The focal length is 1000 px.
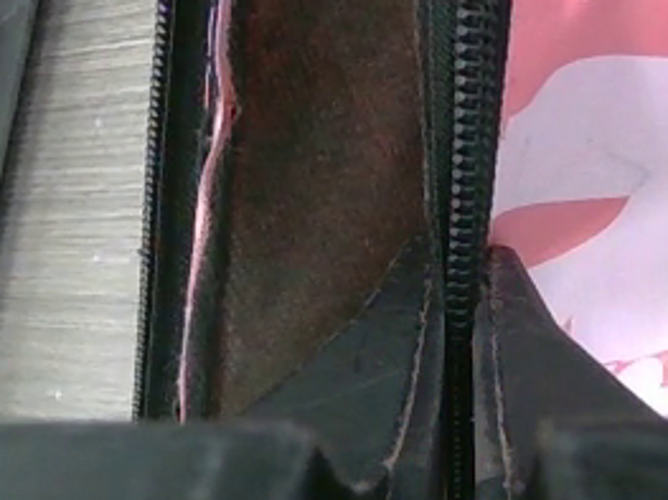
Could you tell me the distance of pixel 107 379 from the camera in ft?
1.343

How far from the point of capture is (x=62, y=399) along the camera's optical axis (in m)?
0.425

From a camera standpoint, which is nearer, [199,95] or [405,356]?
[405,356]

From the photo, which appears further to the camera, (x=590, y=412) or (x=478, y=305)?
(x=478, y=305)

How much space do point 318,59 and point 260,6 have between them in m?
0.010

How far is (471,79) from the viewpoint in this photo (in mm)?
103

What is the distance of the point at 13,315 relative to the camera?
1.420 ft

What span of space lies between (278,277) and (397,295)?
30mm

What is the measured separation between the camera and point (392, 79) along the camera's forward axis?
132 mm

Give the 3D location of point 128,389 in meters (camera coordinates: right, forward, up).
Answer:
(-0.077, 0.405, -0.053)

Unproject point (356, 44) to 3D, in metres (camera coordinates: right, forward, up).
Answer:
(0.003, 0.131, 0.027)

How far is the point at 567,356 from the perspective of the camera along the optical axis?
0.098 m

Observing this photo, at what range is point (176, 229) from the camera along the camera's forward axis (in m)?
0.144

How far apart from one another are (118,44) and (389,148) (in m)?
0.266

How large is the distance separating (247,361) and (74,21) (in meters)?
0.273

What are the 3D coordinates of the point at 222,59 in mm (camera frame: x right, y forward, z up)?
(-14, 131, 25)

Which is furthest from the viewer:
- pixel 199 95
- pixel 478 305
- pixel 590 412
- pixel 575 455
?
pixel 199 95

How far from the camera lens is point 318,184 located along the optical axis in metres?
0.140

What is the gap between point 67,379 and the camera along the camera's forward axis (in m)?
0.422

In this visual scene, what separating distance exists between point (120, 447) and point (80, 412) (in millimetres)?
399

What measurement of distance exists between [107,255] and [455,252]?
30.6 centimetres

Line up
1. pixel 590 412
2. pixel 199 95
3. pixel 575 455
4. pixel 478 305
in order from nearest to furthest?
pixel 575 455 < pixel 590 412 < pixel 478 305 < pixel 199 95
